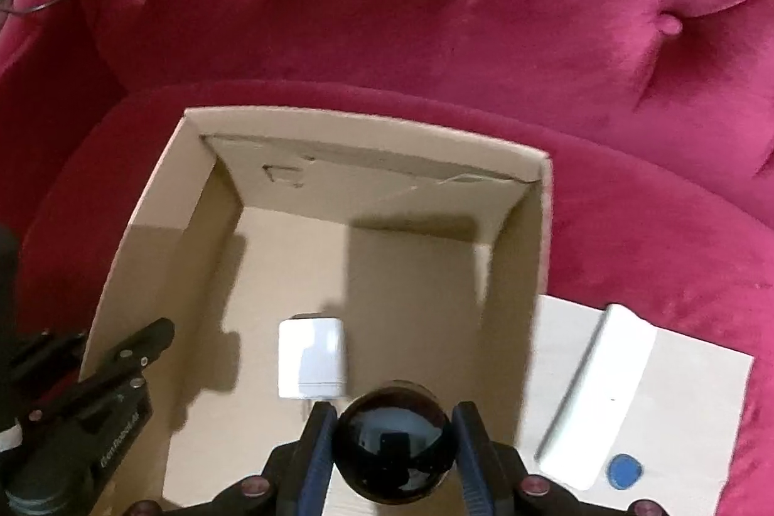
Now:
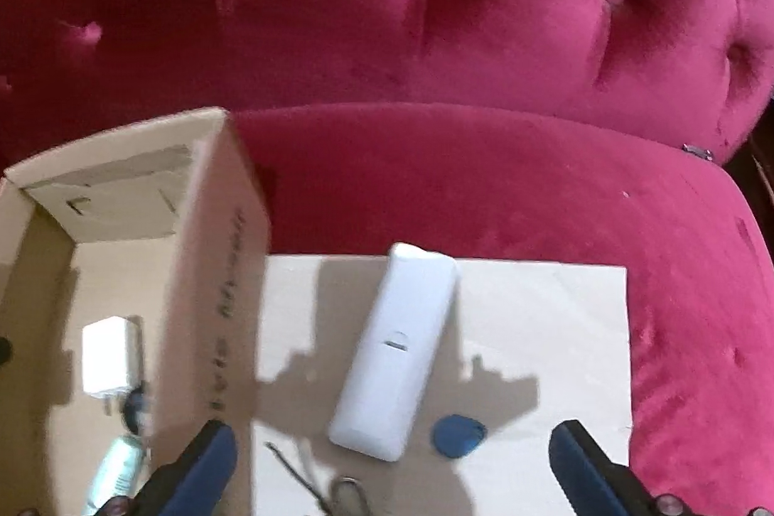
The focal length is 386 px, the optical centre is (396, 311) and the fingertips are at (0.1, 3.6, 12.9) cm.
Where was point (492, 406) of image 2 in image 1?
[650, 451]
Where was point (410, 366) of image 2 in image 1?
[613, 414]
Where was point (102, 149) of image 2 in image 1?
[363, 132]
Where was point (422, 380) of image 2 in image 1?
[618, 426]
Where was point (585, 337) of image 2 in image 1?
[716, 406]
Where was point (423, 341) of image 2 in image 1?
[624, 394]
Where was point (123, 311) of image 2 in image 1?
[309, 300]
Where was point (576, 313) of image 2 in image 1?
[715, 386]
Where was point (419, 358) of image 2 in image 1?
[619, 407]
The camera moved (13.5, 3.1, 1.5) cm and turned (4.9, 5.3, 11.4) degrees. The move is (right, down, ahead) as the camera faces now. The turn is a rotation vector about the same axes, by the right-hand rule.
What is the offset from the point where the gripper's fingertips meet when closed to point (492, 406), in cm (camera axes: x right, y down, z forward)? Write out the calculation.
Same point in image 1: (650, 451)
Lens distortion: too large to triangulate
Depth ≈ 23.2 cm
Right of the camera ≈ 6.0 cm
Down from the camera ≈ 5.9 cm
From the fingertips = (right, down, depth) − fingertips = (6.0, 5.9, 23.2) − (0.1, 3.6, 12.9) = (5.9, 2.3, 10.3) cm
If I closed now, would that point be between the fingertips? no
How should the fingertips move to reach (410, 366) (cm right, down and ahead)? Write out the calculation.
Same point in image 1: (613, 414)
Lens distortion: too large to triangulate
Depth ≈ 22.5 cm
Right of the camera = (x − centre x) × depth / focal length = (410 − 396) × 22.5 / 386 = 0.8 cm
Down from the camera = (y − centre y) × depth / focal length = (366 − 311) × 22.5 / 386 = 3.2 cm
From the fingertips = (right, down, depth) − fingertips = (0.8, 3.2, 22.5) − (0.1, 3.6, 12.9) = (0.7, -0.4, 9.6) cm
If I closed now, would that point be between the fingertips? no
